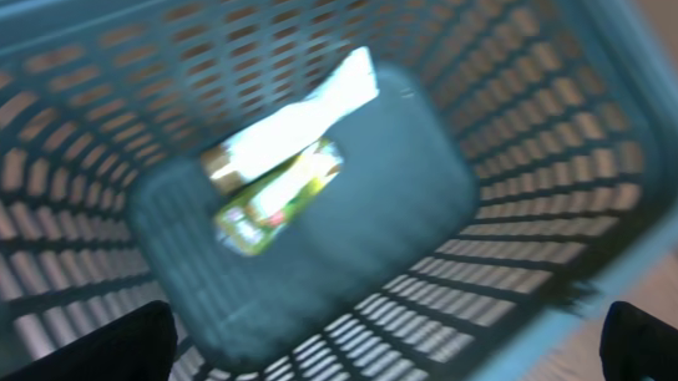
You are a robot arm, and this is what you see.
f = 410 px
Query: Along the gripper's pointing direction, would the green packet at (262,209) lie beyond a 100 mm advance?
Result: yes
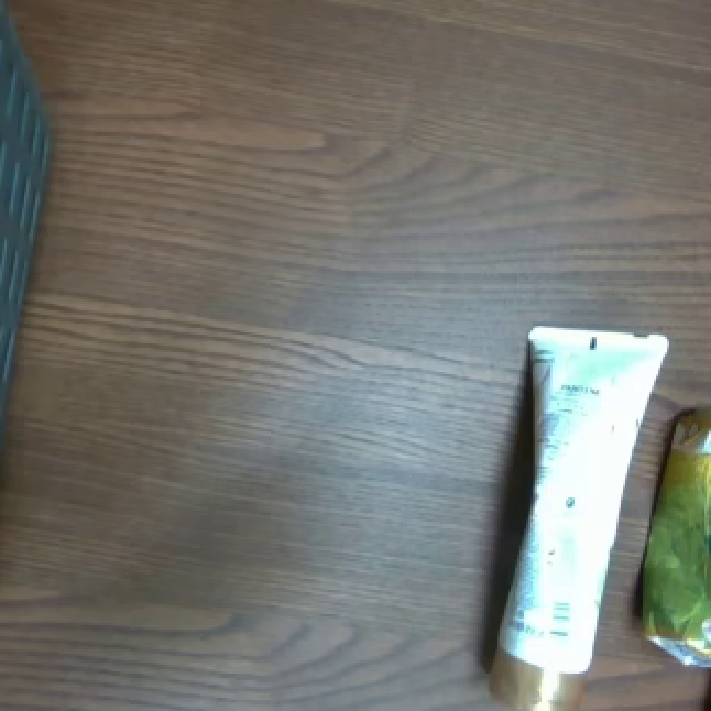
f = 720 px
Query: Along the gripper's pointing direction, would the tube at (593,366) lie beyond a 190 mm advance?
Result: yes
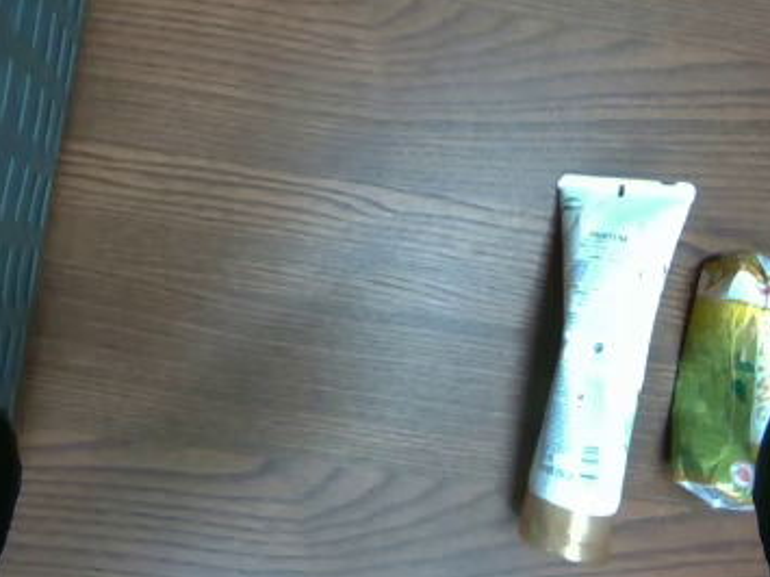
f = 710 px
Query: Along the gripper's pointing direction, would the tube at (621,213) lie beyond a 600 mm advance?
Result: no
